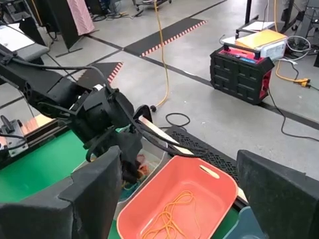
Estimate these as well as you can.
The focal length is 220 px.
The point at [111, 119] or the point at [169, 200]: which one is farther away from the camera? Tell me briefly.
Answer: That's the point at [169, 200].
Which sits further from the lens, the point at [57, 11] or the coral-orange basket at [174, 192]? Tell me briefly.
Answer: Farther: the point at [57, 11]
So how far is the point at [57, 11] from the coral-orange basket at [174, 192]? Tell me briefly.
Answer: ~12.9 ft
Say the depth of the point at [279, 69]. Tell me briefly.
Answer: Depth: 7.6 ft.
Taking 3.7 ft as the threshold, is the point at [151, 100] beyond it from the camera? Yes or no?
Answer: Yes.
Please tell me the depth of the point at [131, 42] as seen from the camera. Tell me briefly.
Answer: About 11.5 ft.
